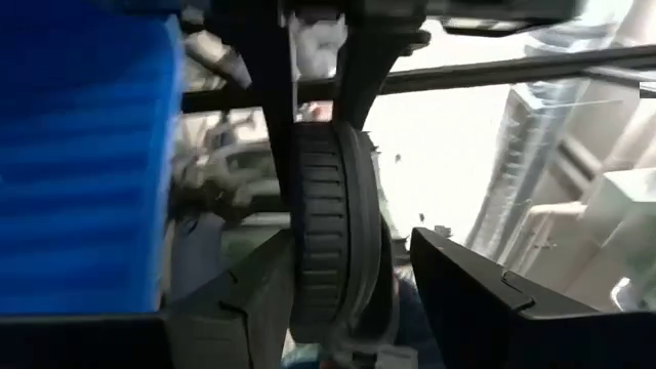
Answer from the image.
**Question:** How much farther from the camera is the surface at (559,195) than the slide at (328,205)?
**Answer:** 2.48 metres

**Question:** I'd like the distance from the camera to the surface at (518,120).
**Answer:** 2.43 metres

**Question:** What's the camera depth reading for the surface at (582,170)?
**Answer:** 2.31 metres

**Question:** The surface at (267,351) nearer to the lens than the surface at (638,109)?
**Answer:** yes

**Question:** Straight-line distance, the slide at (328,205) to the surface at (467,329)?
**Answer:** 0.06 metres

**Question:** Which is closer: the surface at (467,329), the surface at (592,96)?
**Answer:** the surface at (467,329)

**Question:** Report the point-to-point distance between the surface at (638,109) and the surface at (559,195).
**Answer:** 0.91 metres

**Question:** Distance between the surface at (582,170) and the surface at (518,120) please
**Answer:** 0.56 metres

